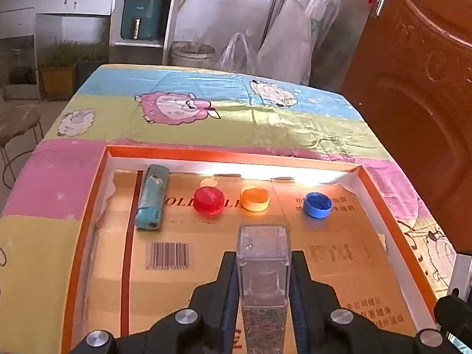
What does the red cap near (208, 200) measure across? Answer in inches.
Around 1.3 in.

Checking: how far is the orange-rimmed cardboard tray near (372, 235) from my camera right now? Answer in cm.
Around 30.6 cm.

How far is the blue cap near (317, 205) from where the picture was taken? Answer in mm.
Around 310 mm.

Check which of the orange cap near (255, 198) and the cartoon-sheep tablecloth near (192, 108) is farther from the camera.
The cartoon-sheep tablecloth.

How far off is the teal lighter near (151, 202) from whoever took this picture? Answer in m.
Around 0.250 m.

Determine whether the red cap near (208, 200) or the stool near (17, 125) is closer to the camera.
The red cap.

